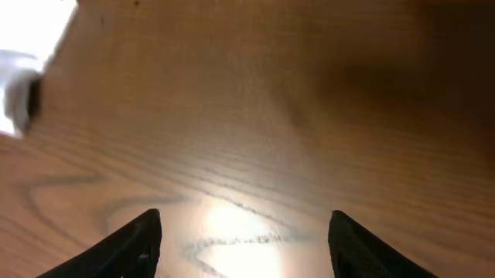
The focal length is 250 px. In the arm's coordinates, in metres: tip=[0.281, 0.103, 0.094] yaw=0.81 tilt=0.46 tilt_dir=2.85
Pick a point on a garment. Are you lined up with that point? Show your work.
Garment: at (32, 46)
Spot straight below the gripper: (275, 180)
Offset right in the picture: about -0.244 m
Offset up in the picture: about 0.121 m
Picture right, in the arm's axes = (cos(yaw), sin(yaw)) = (cos(0.81), sin(0.81)) = (0.689, 0.724)
Picture up, in the arm's axes = (-sin(yaw), cos(yaw)) = (-0.724, 0.689)
Move = offset right * picture right + offset up * picture up = -0.244 * (0.689, 0.724) + 0.121 * (-0.724, 0.689) = (-0.256, -0.093) m
New position = tip + move = (0.281, 0.103) + (-0.256, -0.093) = (0.025, 0.010) m
Length of the move = sqrt((-0.256)^2 + (-0.093)^2) = 0.272 m
Lined up (within 0.02 m)? 0.272 >= 0.02, so no
